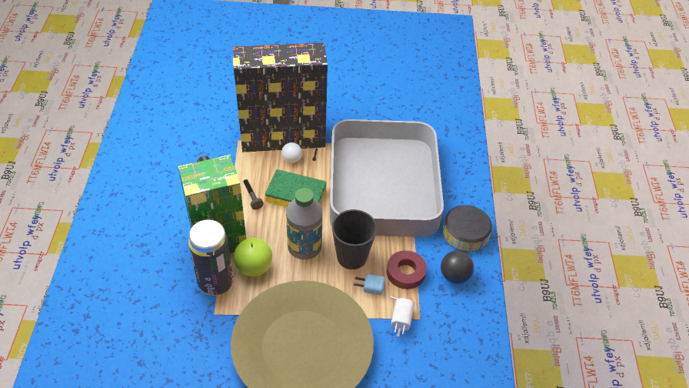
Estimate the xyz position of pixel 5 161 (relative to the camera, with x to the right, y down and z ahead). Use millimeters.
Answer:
(-1201, -116, 2542)

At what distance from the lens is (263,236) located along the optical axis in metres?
1.289

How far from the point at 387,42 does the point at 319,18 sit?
0.179 meters

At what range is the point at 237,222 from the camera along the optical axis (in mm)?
1203

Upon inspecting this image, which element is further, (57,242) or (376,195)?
(57,242)

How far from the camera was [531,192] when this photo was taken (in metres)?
2.541

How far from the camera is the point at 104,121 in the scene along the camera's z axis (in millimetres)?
2687

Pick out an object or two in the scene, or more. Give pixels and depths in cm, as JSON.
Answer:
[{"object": "plate", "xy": [302, 338], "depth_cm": 115.8}, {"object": "bin", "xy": [387, 175], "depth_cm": 139.0}, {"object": "can", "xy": [467, 228], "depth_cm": 127.6}, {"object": "bottle", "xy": [304, 225], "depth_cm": 118.5}]

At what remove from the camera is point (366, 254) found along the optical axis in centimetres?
122.2

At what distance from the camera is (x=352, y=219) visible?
1.238m

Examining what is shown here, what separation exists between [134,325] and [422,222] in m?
0.516

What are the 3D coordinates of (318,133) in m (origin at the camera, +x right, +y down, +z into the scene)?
(-0.050, -0.118, 1.402)

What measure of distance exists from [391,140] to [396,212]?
7.25 inches

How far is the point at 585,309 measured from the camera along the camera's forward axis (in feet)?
7.359

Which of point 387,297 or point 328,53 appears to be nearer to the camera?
point 387,297

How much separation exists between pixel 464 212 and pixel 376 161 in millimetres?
215

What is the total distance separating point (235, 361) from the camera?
1.109 m
